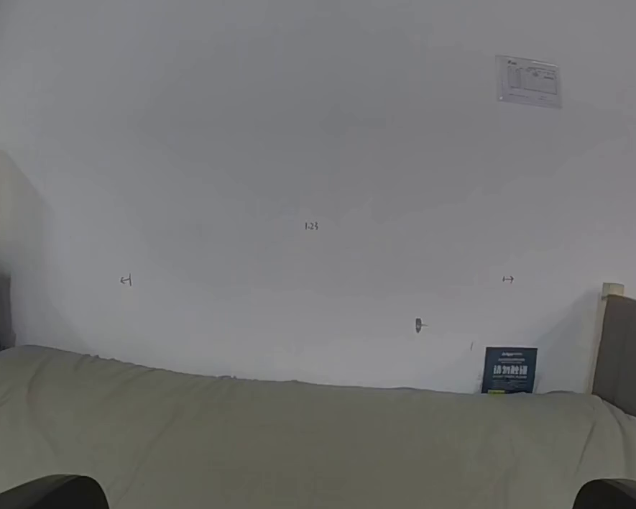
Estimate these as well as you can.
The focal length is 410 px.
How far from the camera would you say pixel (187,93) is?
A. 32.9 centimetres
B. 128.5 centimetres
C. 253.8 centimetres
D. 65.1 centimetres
B
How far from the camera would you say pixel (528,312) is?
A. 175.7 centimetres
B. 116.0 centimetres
B
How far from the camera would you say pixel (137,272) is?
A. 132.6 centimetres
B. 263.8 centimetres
A
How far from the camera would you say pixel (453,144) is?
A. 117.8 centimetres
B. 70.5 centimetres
A
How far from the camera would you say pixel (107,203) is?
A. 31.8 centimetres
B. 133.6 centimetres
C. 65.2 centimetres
B
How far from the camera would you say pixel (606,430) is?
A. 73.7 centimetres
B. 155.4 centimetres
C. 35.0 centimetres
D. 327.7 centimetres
A
